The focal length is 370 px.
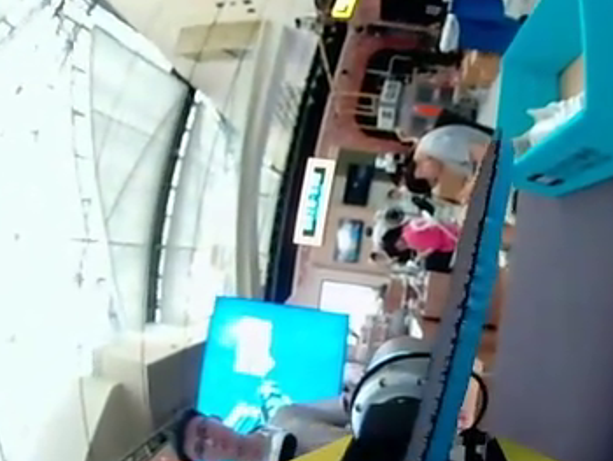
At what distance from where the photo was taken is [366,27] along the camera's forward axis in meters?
6.65

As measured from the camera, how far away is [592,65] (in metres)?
0.28

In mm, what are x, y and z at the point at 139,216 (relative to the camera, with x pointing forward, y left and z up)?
(6061, 2982, 371)

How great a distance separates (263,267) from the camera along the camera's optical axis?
24.447ft

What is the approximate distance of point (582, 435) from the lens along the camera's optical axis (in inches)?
13.70

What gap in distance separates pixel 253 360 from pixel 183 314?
5598 millimetres

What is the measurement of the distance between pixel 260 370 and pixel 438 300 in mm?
1927

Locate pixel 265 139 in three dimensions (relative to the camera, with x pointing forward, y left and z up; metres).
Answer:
(6.627, 0.815, 1.655)

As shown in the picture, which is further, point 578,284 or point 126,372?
point 126,372

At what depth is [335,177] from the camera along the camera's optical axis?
23.636 feet

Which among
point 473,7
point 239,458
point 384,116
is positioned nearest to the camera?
point 239,458

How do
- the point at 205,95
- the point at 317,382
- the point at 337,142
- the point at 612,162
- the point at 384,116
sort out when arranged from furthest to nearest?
the point at 337,142 > the point at 205,95 > the point at 384,116 > the point at 317,382 > the point at 612,162

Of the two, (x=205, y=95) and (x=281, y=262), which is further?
(x=281, y=262)

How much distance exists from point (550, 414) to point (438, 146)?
1638mm

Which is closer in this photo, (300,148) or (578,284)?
(578,284)

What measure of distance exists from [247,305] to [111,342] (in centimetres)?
510.2

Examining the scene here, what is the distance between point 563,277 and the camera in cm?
52.0

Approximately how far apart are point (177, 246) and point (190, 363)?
6.946 feet

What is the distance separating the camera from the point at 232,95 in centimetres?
659.6

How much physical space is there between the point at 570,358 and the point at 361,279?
6289mm

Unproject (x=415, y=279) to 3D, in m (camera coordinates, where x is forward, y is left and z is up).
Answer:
(3.446, -1.060, -0.472)

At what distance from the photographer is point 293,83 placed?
753.6 cm

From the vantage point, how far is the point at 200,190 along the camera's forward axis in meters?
6.67
